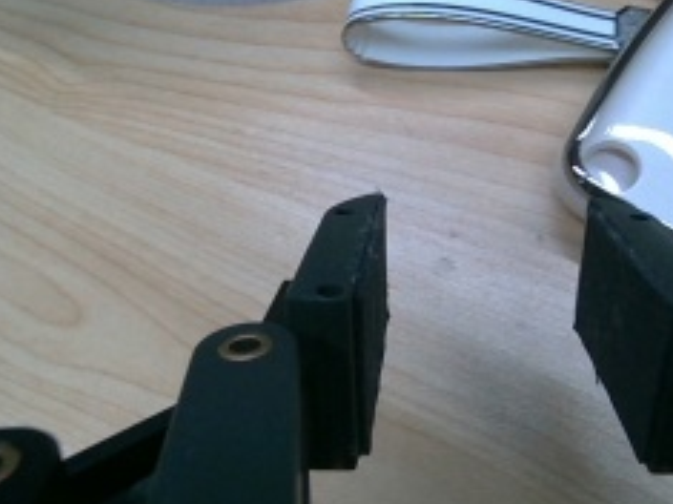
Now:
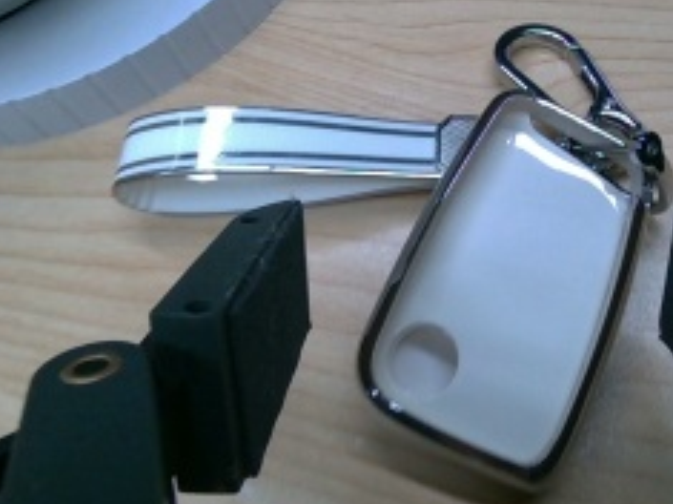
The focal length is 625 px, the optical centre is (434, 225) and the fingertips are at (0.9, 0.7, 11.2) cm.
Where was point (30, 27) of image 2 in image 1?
out of view
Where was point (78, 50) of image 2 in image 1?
out of view
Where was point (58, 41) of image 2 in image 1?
out of view
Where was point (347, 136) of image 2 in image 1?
[547, 9]
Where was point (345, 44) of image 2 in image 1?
out of view
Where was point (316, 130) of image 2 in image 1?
[523, 1]
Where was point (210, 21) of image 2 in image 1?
out of view
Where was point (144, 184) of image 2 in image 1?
[367, 31]
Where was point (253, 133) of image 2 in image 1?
out of view
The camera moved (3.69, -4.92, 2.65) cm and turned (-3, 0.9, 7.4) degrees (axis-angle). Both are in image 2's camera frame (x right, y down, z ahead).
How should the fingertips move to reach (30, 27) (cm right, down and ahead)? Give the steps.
Match in image 1: out of view, so can't triangulate
Estimated depth ~ 16.4 cm
Right of the camera = (x - centre x) * depth / focal length = (30 - 434) * 16.4 / 625 = -10.6 cm
Down from the camera = (y - centre y) * depth / focal length = (27 - 225) * 16.4 / 625 = -5.2 cm
From the fingertips = (right, down, depth) - fingertips = (-10.6, -5.2, 16.4) - (0.9, 0.7, 11.2) = (-11.5, -5.9, 5.2) cm
If I closed now, would that point be between the fingertips? no
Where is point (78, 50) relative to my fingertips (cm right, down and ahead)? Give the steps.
Match in image 1: out of view, so can't triangulate
Estimated depth ~ 15.7 cm
Right of the camera = (x - centre x) * depth / focal length = (78 - 434) * 15.7 / 625 = -8.9 cm
Down from the camera = (y - centre y) * depth / focal length = (50 - 225) * 15.7 / 625 = -4.4 cm
From the fingertips = (right, down, depth) - fingertips = (-8.9, -4.4, 15.7) - (0.9, 0.7, 11.2) = (-9.8, -5.1, 4.5) cm
If I closed now, would that point be between the fingertips? no
